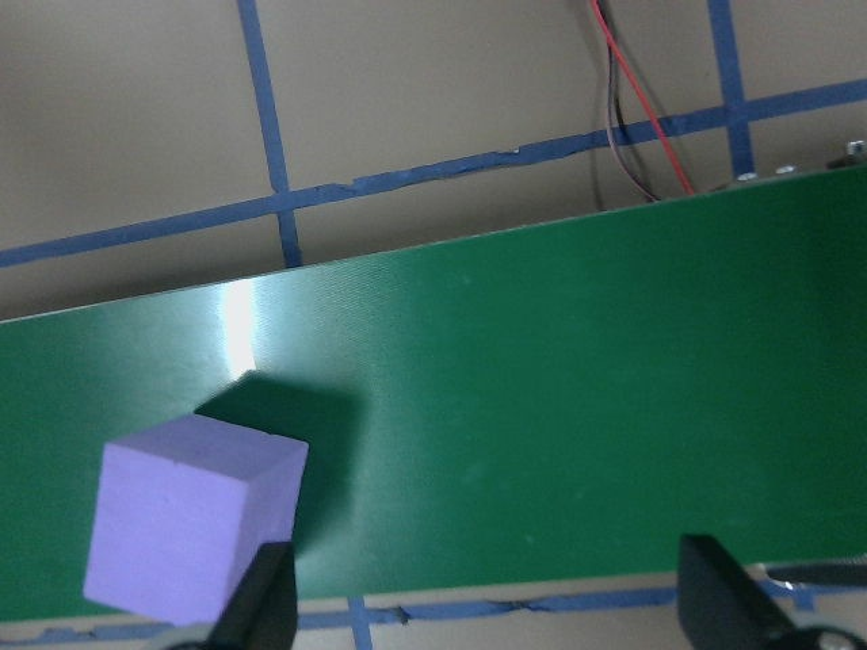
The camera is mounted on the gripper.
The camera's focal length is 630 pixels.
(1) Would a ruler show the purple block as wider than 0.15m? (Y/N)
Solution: N.
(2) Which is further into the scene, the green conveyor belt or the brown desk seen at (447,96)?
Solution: The brown desk.
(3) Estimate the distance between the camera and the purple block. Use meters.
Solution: 0.237m.
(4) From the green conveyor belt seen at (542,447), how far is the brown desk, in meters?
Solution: 0.186m.
